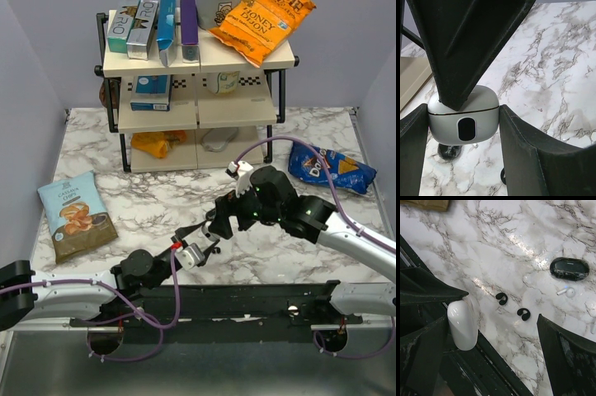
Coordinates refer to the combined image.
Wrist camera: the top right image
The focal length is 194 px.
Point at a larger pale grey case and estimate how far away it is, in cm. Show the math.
Pixel: (464, 130)
Edge pixels: (430, 122), (499, 110)
Size in pixels = sqrt((499 - 430)^2 + (122 - 110)^2) = 70 px
True size ≈ 5.0 cm
Distance from the camera = focal length * true size / size in pixels = 194 * 5.0 / 70 = 13.9 cm
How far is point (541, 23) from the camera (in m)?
0.556
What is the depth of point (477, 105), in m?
0.134
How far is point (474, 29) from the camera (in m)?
0.102
